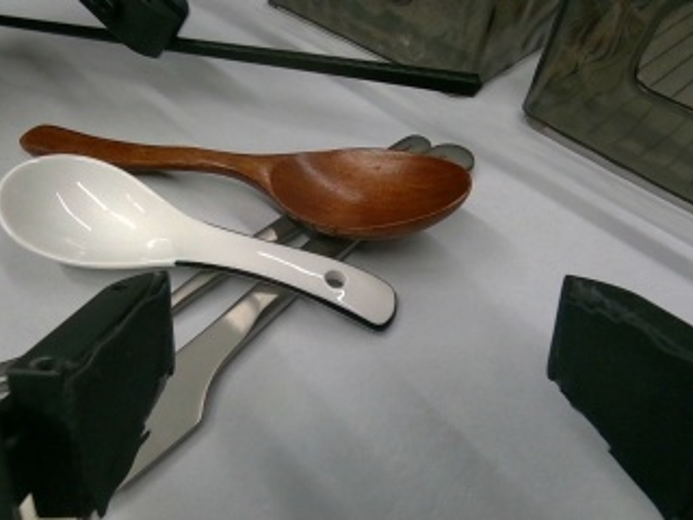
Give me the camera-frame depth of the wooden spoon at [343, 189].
15 cm
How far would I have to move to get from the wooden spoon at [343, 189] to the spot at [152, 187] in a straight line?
8 cm
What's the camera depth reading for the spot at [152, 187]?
18 cm
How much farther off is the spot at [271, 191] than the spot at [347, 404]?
3 cm
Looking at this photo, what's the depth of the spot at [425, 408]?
13 cm
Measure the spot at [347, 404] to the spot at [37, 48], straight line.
26 cm
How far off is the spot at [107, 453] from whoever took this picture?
6 cm
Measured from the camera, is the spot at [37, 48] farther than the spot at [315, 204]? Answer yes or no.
yes
